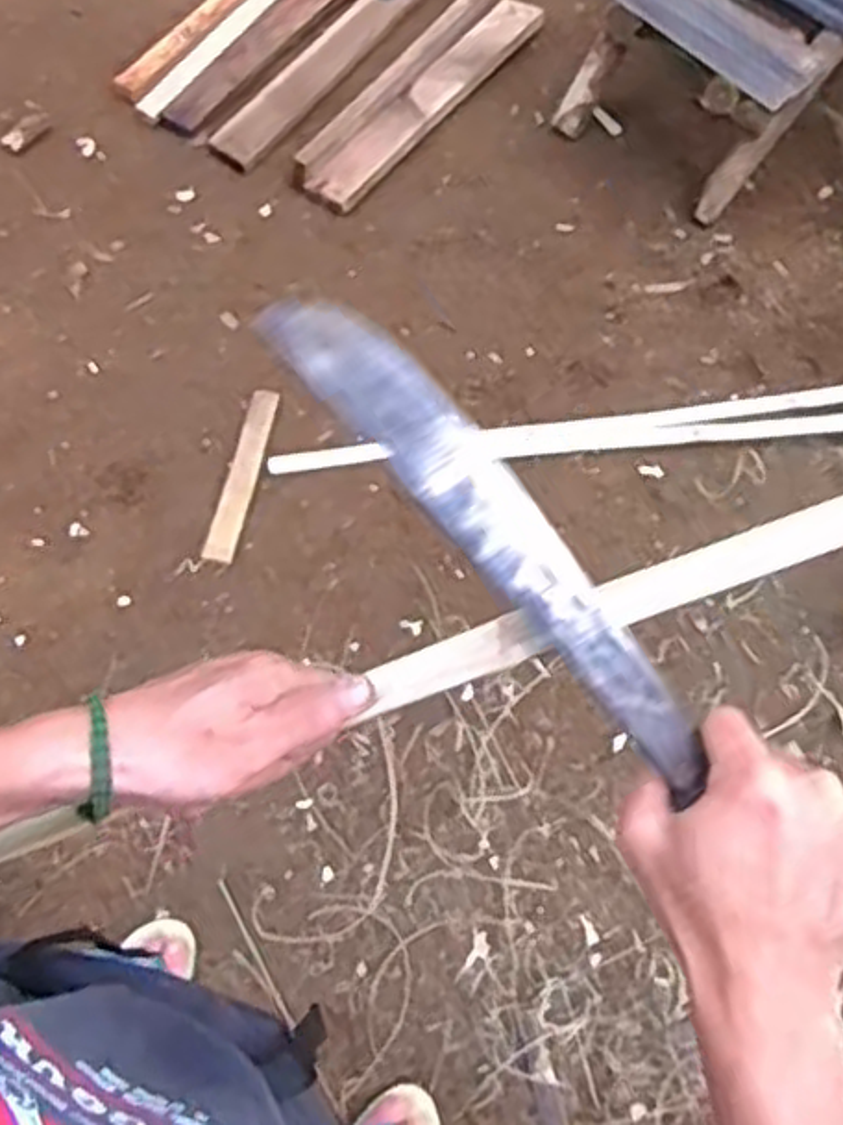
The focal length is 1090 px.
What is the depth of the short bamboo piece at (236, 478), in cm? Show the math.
Endpoints: (270, 390), (215, 564)
Actual span ≈ 30.0 cm
Apparent span = √((270 − 215)² + (564 − 390)²) = 182 px
Distance from the camera = focal length × actual span / apparent span = 1090 × 30.0 / 182 = 179.7 cm
